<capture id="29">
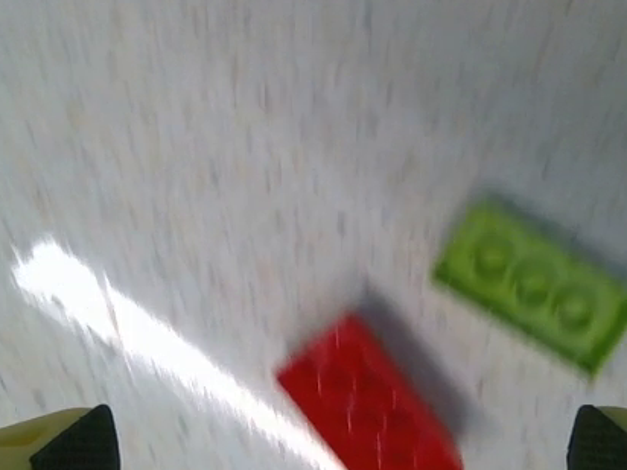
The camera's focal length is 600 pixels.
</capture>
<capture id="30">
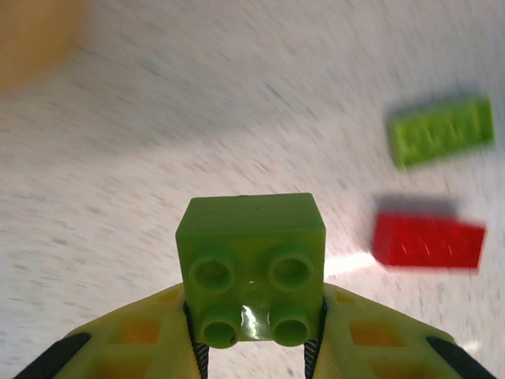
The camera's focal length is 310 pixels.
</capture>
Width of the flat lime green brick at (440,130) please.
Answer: 3.5 cm
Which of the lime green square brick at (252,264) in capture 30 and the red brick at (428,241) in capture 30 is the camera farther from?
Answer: the red brick
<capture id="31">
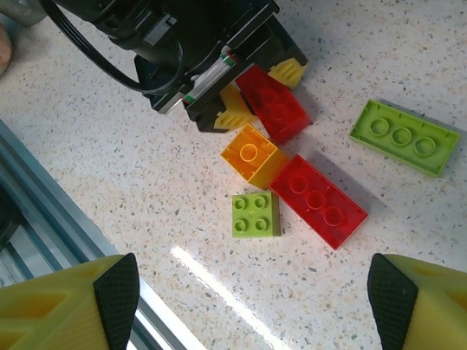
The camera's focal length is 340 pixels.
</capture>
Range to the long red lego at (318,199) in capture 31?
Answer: 23.1 cm
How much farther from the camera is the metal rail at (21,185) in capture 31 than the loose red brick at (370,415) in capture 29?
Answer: 18.9 cm
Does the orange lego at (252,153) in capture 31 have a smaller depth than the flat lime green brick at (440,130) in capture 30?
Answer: no
